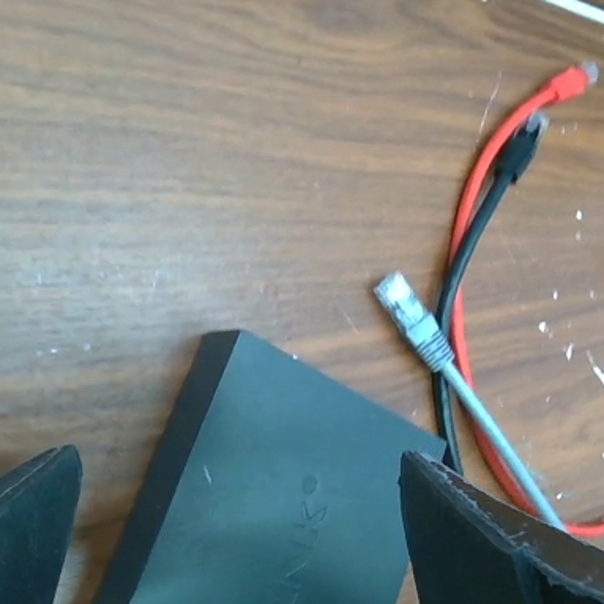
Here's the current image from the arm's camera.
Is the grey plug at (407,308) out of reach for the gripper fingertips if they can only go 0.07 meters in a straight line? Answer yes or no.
yes
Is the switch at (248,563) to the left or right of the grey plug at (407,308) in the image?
left
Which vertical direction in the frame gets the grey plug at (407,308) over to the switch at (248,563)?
down
